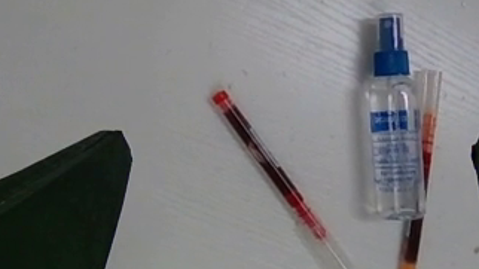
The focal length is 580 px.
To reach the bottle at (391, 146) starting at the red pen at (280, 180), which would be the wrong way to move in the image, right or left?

Left

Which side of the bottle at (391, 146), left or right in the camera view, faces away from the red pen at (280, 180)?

Right

